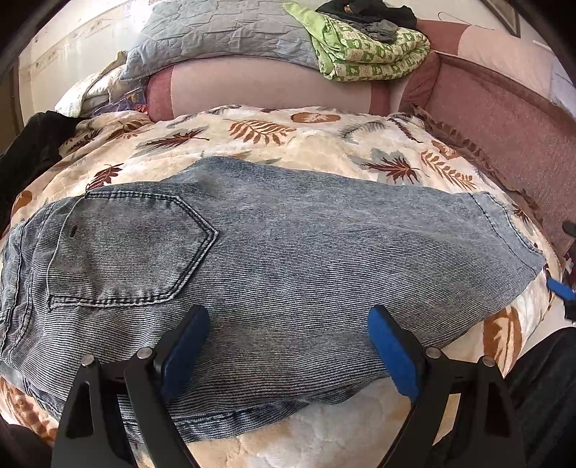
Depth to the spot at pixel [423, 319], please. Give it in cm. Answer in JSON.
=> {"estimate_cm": 11.4}
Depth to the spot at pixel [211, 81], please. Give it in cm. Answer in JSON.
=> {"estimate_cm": 45.3}
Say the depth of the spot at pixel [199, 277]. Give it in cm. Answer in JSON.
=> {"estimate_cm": 12.7}
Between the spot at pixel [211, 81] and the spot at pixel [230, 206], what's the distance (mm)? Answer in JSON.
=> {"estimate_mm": 534}
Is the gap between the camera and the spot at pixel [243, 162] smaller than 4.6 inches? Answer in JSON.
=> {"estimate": false}
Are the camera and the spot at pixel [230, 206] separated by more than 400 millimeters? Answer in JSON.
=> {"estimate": false}
